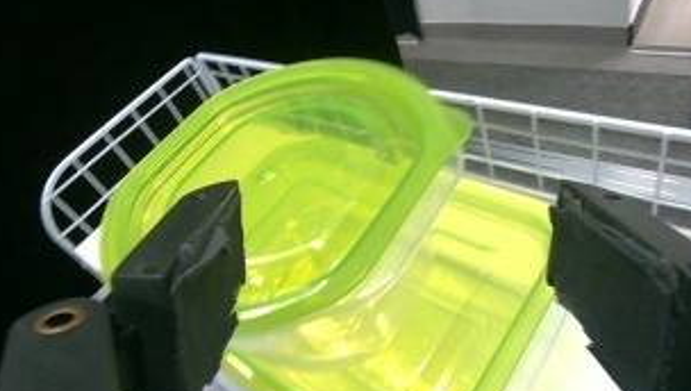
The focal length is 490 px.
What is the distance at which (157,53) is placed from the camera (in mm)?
1218

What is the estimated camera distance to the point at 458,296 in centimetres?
17.1

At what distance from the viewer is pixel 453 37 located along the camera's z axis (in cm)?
190.2

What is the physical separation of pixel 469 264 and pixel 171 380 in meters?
0.125

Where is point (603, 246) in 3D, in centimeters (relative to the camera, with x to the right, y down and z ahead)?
(4.4, 0.9, 8.3)

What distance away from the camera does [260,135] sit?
198 mm

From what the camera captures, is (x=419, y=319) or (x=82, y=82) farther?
(x=82, y=82)

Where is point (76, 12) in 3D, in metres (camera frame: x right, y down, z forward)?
(-0.574, -0.390, 1.050)

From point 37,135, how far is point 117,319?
1.199 meters

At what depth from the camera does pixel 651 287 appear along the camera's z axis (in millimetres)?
71

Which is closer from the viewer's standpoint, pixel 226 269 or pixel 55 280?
pixel 226 269

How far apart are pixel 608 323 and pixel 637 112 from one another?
1.550m

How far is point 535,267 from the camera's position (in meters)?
0.167

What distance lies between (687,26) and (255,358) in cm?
182.9

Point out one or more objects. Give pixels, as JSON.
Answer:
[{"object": "stacked containers", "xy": [330, 244]}]

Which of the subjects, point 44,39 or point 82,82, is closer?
point 44,39

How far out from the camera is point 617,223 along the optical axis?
3.26 inches

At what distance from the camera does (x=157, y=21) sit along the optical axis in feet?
3.903
